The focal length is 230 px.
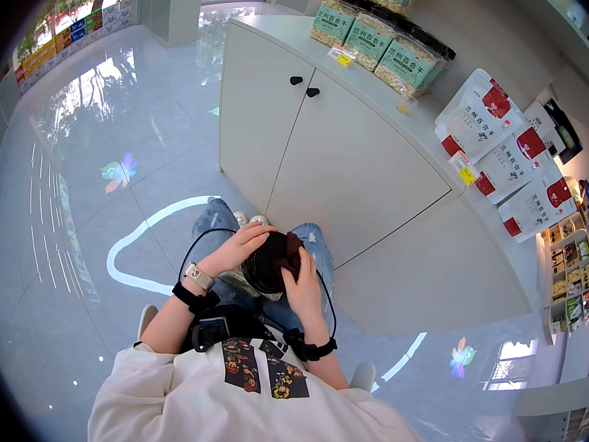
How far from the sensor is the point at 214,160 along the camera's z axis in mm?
1251

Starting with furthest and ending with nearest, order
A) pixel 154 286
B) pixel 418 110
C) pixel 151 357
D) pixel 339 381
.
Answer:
1. pixel 154 286
2. pixel 418 110
3. pixel 339 381
4. pixel 151 357

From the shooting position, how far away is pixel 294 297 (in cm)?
37.7

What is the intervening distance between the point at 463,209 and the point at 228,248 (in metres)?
0.464

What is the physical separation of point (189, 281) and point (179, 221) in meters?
0.823

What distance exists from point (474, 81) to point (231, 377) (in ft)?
2.178

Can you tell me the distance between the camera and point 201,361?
24.8cm

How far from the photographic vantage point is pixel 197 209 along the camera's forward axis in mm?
1063

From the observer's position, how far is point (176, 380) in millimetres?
214

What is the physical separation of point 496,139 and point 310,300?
50.7cm

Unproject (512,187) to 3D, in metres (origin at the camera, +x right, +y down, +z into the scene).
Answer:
(0.480, -0.080, 0.320)

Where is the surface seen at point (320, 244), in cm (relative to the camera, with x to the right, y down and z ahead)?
(7.3, 6.8, 64.3)

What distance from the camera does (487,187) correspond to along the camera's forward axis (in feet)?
1.210

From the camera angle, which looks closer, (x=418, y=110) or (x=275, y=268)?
(x=275, y=268)

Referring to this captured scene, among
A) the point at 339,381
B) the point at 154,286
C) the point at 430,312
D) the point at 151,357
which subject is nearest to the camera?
the point at 151,357

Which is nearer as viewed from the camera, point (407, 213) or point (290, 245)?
point (290, 245)

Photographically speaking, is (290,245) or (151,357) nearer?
(151,357)

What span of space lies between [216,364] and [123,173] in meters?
1.241

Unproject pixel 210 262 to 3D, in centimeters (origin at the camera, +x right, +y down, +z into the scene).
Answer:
(-14.2, 6.8, 35.7)

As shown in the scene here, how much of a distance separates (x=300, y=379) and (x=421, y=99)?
2.374 ft

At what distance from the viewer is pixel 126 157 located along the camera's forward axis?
3.462 feet

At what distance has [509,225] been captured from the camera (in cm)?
35.5

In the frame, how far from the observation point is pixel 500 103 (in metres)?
0.267
